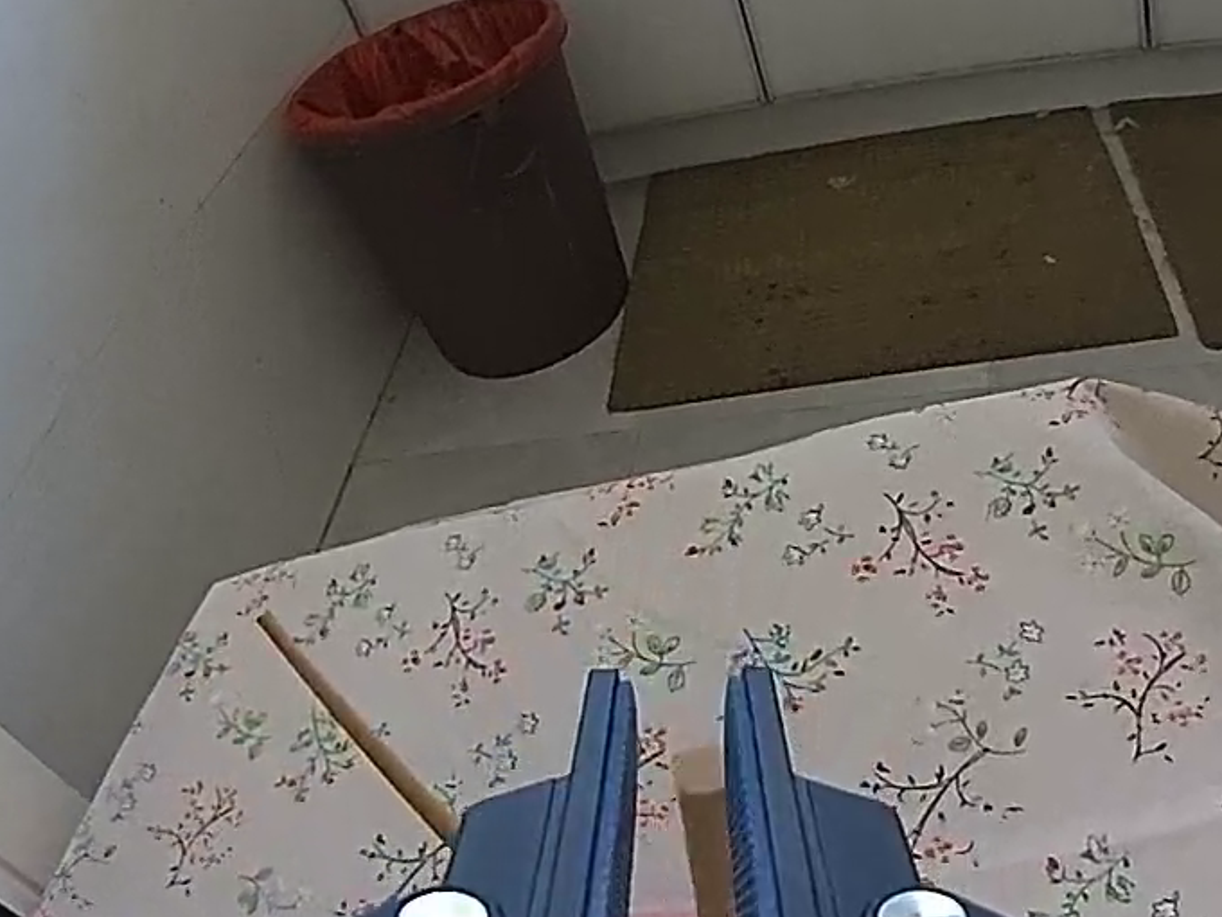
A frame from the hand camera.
Question: To reach the floral cloth at pixel (x=1041, y=624), which vertical direction in the picture must the red-rimmed bin at pixel (x=442, y=128) travel?
Answer: down

Question: Which way, left or right, should the floral cloth at pixel (x=1041, y=624) be dragged across the image to reach the red-rimmed bin at pixel (x=442, y=128)?
Answer: left

Question: If a person carried the floral cloth at pixel (x=1041, y=624) to the red-rimmed bin at pixel (x=442, y=128), would they be moving it farther from the camera or closer to the camera?
Answer: farther

Question: Is the red-rimmed bin at pixel (x=442, y=128) too wide to fit between the fingers when they open to 40 cm? Reply YES or NO.
Answer: NO

